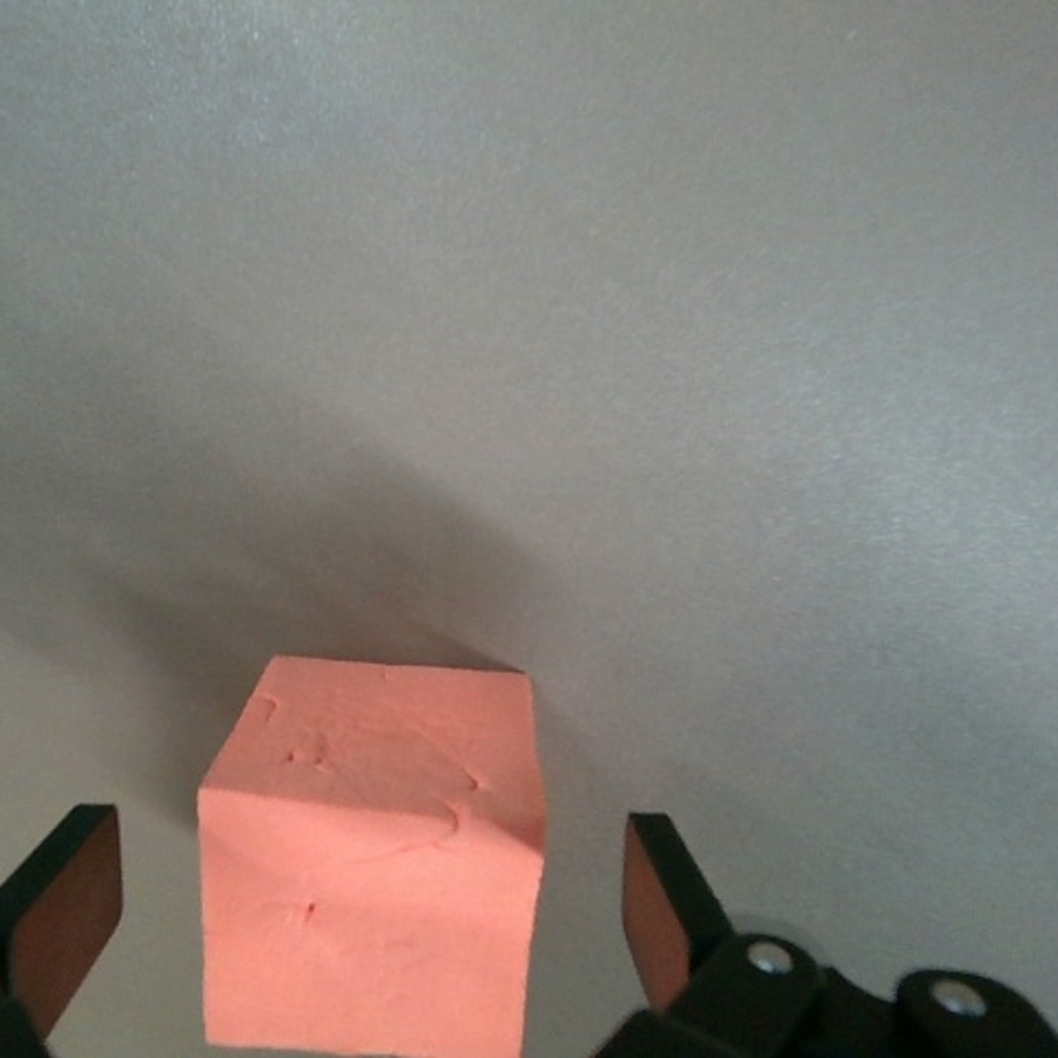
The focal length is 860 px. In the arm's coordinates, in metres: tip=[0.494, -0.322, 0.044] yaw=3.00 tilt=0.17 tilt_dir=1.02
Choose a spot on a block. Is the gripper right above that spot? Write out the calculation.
Block: pixel (369, 803)
Spot straight below the gripper: (374, 861)
Error right in the picture ~ 0.002 m
Error up in the picture ~ 0.021 m
Picture right, in the arm's axes = (cos(yaw), sin(yaw)) = (cos(3.00), sin(3.00)) = (-0.990, 0.141)
Picture up, in the arm's axes = (-sin(yaw), cos(yaw)) = (-0.141, -0.990)
Move = error right * picture right + error up * picture up = 0.002 * (-0.990, 0.141) + 0.021 * (-0.141, -0.990) = (-0.005, -0.021) m
Target = tip + move = (0.494, -0.322) + (-0.005, -0.021) = (0.489, -0.343) m
Length of the move = sqrt((-0.005)**2 + (-0.021)**2) = 0.022 m
Lined up (within 0.02 m)? 0.022 >= 0.02, so no
